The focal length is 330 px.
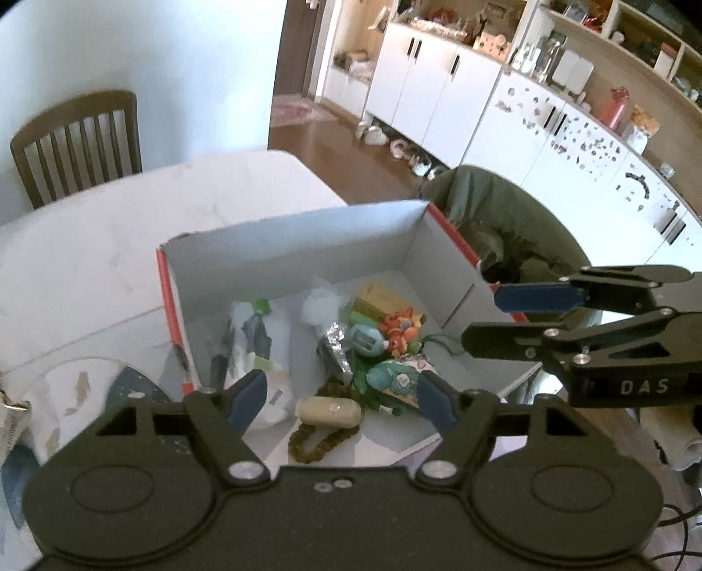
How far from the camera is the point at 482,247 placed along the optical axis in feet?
2.117

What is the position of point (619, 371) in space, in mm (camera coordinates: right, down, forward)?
(95, 25, 81)

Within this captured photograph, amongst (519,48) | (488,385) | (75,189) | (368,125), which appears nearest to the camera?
(488,385)

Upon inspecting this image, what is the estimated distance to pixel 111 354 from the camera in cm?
26.6

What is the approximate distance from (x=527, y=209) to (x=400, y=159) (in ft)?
5.943

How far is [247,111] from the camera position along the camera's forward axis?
1.090 metres

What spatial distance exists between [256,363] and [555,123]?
1.749m

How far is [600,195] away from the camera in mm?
1166

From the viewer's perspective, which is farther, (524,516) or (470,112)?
(470,112)

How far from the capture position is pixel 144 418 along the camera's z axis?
0.073 metres

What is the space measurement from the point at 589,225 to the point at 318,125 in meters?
2.035

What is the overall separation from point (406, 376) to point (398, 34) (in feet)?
7.758

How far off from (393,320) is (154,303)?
25.5 cm

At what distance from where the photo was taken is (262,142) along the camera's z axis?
49.08 inches

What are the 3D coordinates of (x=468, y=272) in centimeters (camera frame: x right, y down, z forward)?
(12.5, -2.8, 31.2)

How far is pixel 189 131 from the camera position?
1.012m

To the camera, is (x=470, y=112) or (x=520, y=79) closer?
(x=520, y=79)

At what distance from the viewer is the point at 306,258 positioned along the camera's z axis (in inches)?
12.77

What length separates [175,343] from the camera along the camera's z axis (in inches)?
7.34

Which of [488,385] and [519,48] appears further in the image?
[519,48]

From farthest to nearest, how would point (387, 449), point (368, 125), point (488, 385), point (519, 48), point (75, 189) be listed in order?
point (368, 125) → point (519, 48) → point (75, 189) → point (488, 385) → point (387, 449)

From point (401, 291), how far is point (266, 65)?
1.097 meters

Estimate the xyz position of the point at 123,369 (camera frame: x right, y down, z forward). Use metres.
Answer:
(-0.215, 0.068, 0.261)
